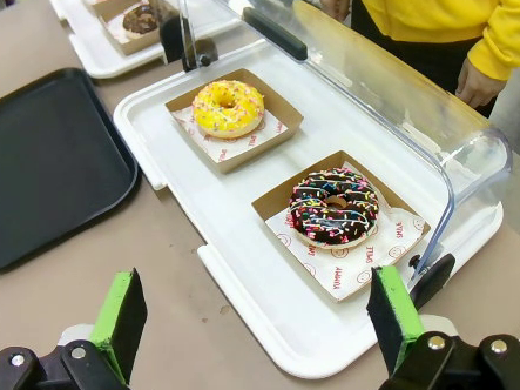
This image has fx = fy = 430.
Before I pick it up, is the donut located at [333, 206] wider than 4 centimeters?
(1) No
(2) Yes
(2) Yes
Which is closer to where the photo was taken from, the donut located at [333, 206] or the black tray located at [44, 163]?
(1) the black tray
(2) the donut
(2) the donut
